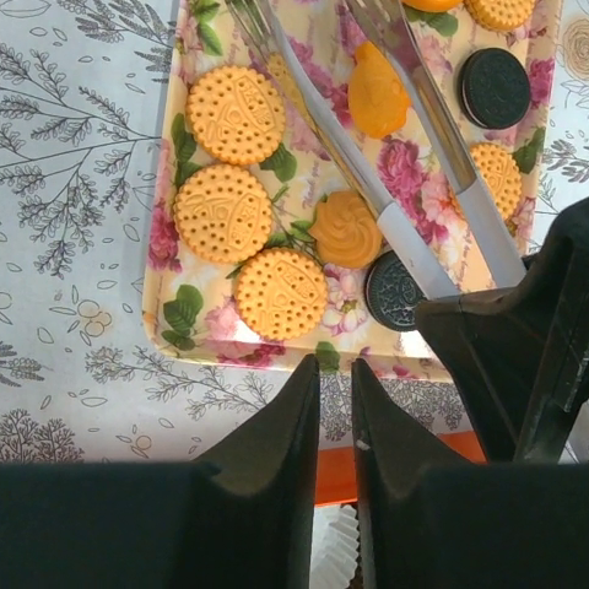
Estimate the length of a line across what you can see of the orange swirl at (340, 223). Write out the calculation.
True size ≈ 4.1 cm
Endpoints: (328, 196), (360, 266)
Size in the image = √((360 - 328)² + (266 - 196)²) = 77 px
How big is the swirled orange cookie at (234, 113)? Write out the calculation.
True size ≈ 4.7 cm
Endpoints: (234, 66), (234, 163)
Size in the image = 163 - 66 = 97 px
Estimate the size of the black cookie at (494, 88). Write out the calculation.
True size ≈ 4.6 cm
Endpoints: (494, 48), (494, 129)
Size in the image = 129 - 48 = 81 px
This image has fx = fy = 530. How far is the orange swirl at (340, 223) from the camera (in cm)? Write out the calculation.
Distance from the camera = focal length · true size / size in the image = 530 · 4.1 / 77 = 28.2 cm
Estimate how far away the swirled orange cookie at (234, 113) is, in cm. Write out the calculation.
Distance from the camera = focal length · true size / size in the image = 530 · 4.7 / 97 = 25.7 cm
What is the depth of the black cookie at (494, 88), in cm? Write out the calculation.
Distance from the camera = focal length · true size / size in the image = 530 · 4.6 / 81 = 30.1 cm
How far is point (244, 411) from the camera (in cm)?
28.2
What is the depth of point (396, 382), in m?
0.313
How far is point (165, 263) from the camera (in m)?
0.259
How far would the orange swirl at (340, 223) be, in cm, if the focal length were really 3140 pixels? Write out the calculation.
Distance from the camera = focal length · true size / size in the image = 3140 · 4.1 / 77 = 167.2 cm
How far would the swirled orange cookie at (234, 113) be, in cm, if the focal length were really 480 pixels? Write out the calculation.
Distance from the camera = focal length · true size / size in the image = 480 · 4.7 / 97 = 23.3 cm
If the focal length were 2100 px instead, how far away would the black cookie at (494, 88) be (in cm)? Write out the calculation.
Distance from the camera = focal length · true size / size in the image = 2100 · 4.6 / 81 = 119.3 cm
